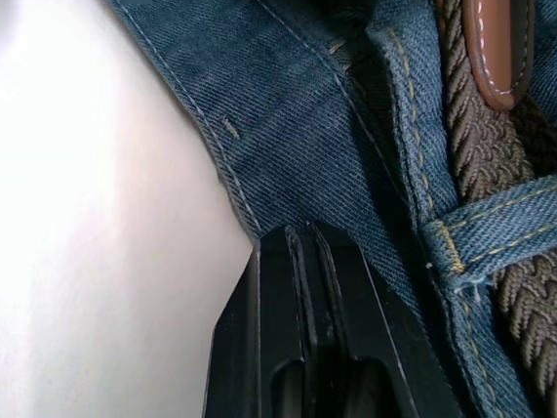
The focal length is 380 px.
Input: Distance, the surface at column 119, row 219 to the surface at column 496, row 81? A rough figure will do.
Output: 107 millimetres.
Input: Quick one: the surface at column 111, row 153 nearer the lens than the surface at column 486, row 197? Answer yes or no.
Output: No.
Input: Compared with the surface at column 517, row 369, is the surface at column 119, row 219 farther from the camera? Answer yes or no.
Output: Yes.
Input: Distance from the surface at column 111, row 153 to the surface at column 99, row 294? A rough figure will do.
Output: 44 millimetres.
